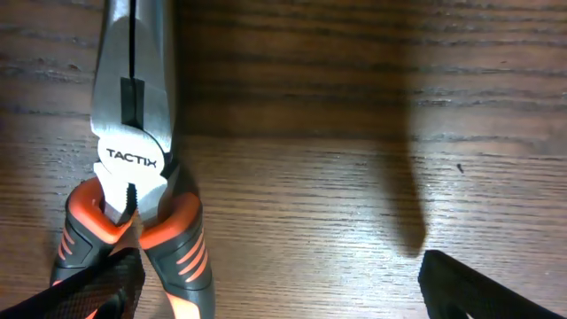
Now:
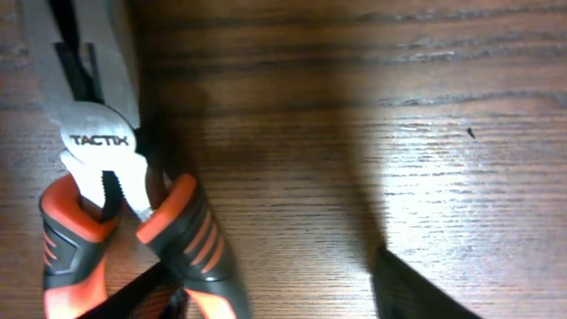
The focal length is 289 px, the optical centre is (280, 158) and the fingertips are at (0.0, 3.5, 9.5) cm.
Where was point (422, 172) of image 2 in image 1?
[414, 198]
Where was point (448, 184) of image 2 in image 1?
[437, 210]
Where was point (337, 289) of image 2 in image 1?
[330, 296]
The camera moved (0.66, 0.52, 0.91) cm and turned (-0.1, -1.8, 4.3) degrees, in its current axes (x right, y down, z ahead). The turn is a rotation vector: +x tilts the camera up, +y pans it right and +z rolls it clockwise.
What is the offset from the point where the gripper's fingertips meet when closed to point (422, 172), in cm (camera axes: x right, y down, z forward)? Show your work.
Match in image 1: (414, 198)
Lens distortion: small
Without the rotation = (414, 198) rotated by (0.1, 1.8, -4.3) degrees = (428, 187)
Parallax in y = 187 − 172 = 15 px
Pixels from centre = 187 − 158 = 29 px
Depth = (focal length × move down − pixels from centre × move ahead) / parallax = (289 × 0.52 − 29 × 0.91) / 15 = (150.28 − 26.39) / 15 = 123.89 / 15 = 8.3 cm
Right of the camera = (x − centre x) × depth / focal length = (422 − 280) × 8.3 / 289 = 4.1 cm
Down from the camera = (y − centre y) × depth / focal length = (172 − 158) × 8.3 / 289 = 0.4 cm
Offset = (right, down, depth) − fingertips = (4.1, 0.4, 8.3) − (0.0, 3.5, 9.5) = (4.1, -3.1, -1.2) cm
Between the fingers? no
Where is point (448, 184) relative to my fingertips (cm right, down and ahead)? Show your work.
Match in image 1: (437, 210)
Lens distortion: small
Without the rotation = (437, 210) rotated by (0.1, 1.8, -4.3) degrees = (452, 198)
Parallax in y = 198 − 184 = 14 px
Pixels from centre = 198 − 158 = 40 px
Depth = (focal length × move down − pixels from centre × move ahead) / parallax = (289 × 0.52 − 40 × 0.91) / 14 = (150.28 − 36.4) / 14 = 113.88 / 14 = 8.1 cm
Right of the camera = (x − centre x) × depth / focal length = (448 − 280) × 8.1 / 289 = 4.7 cm
Down from the camera = (y − centre y) × depth / focal length = (184 − 158) × 8.1 / 289 = 0.7 cm
Offset = (right, down, depth) − fingertips = (4.7, 0.7, 8.1) − (0.0, 3.5, 9.5) = (4.7, -2.8, -1.4) cm
Between the fingers? no
